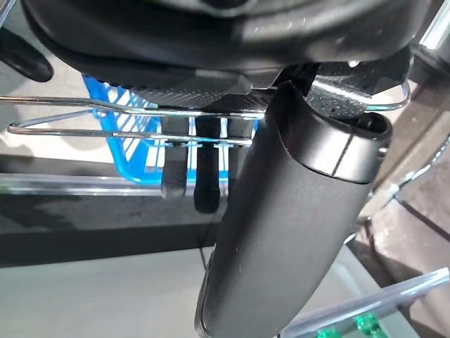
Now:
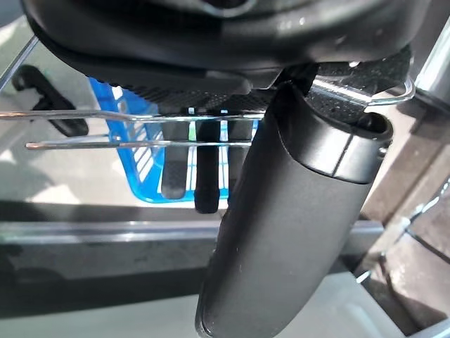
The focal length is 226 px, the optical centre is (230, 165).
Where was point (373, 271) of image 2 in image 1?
[358, 233]
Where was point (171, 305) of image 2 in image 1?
[165, 258]
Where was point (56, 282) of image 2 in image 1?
[52, 233]
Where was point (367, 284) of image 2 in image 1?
[351, 245]
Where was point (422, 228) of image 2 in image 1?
[410, 194]
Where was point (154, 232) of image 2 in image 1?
[147, 188]
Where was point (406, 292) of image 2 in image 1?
[387, 253]
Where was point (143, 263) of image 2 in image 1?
[137, 218]
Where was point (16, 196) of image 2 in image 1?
[4, 148]
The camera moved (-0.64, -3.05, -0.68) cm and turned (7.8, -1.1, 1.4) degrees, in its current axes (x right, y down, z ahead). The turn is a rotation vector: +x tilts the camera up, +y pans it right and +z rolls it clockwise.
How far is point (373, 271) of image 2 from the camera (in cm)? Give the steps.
In image 1: (358, 233)
Lens distortion: small
Corrected for the turn = (358, 233) rotated by (-7.8, 1.1, -1.4) degrees = (373, 266)
Disparity in y = 266 - 271 = -5 px, too small to triangulate
Depth by eye ~ 122.0 cm
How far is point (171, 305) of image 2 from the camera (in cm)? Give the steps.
In image 1: (165, 258)
Lens distortion: small
Corrected for the turn = (165, 258) rotated by (-7.8, 1.1, -1.4) degrees = (168, 297)
Disparity in y = 297 - 305 = -8 px, too small to triangulate
Depth by eye ~ 78.3 cm
